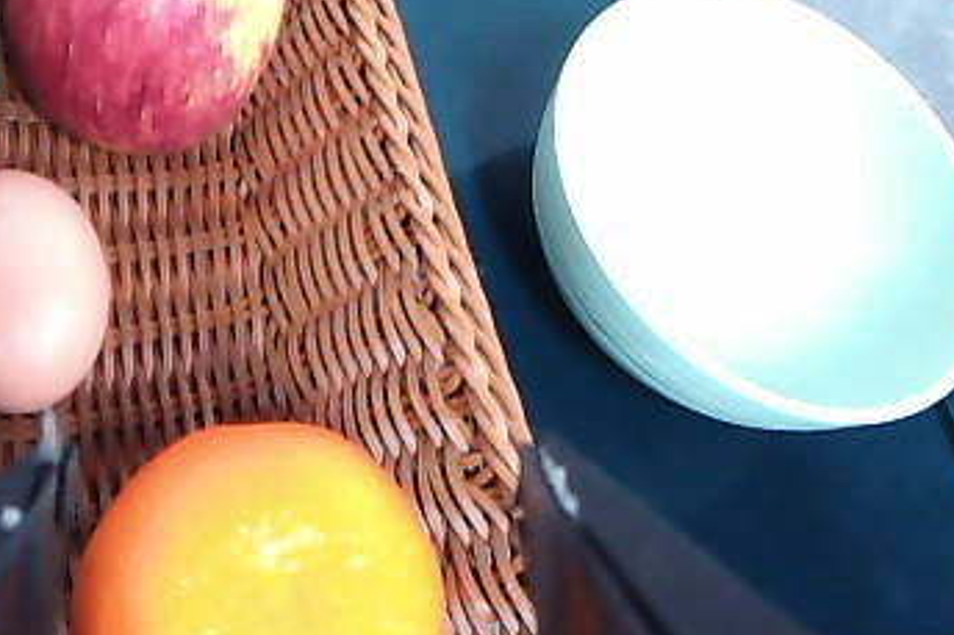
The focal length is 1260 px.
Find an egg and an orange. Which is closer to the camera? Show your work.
Egg: at (12, 267), depth ≈ 28.5 cm
Orange: at (259, 605), depth ≈ 24.6 cm
Depths: 24.6 < 28.5
Closer: orange
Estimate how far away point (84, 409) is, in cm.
31.6
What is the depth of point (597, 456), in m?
0.36
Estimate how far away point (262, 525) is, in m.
0.25
